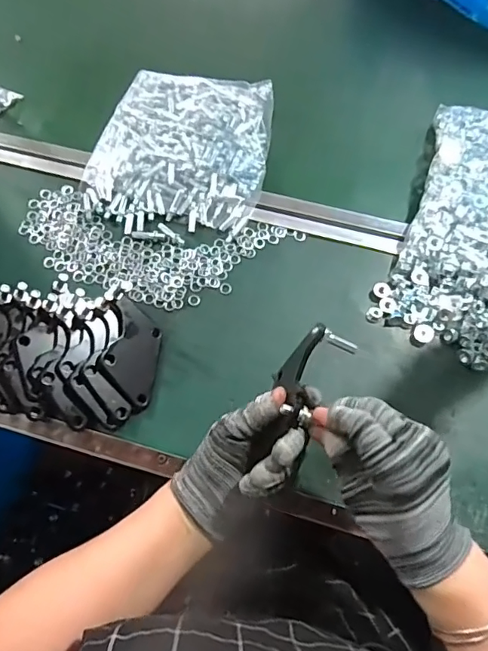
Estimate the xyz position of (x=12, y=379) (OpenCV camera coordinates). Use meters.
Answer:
(-0.218, 0.050, 0.465)

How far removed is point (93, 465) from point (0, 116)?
76.2 centimetres

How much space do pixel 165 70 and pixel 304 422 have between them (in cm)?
51.3

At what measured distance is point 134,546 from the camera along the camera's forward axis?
1.231 feet

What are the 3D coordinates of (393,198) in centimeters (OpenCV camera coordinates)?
(17.6, -15.0, 57.7)

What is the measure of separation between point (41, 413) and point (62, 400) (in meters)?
0.028

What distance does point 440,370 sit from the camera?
19.37 inches

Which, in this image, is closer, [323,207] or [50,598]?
[50,598]

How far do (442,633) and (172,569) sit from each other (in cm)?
19.5

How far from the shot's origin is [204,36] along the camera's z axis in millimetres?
678

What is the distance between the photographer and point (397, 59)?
2.204 ft

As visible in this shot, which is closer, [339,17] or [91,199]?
[91,199]

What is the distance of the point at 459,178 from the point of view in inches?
21.01

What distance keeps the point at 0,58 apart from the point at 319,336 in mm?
611

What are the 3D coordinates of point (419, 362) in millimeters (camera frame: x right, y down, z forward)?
(175, 36, 494)

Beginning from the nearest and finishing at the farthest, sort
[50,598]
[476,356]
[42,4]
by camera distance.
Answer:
[50,598], [476,356], [42,4]

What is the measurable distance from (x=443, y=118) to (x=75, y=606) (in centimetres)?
61.9

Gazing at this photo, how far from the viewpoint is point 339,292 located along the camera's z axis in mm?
525

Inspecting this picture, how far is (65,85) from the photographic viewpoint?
0.624 m

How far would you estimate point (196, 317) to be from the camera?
1.706ft

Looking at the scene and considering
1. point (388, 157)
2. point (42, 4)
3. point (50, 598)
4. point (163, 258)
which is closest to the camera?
point (50, 598)

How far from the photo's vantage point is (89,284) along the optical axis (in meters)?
0.529

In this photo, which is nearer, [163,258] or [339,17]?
[163,258]
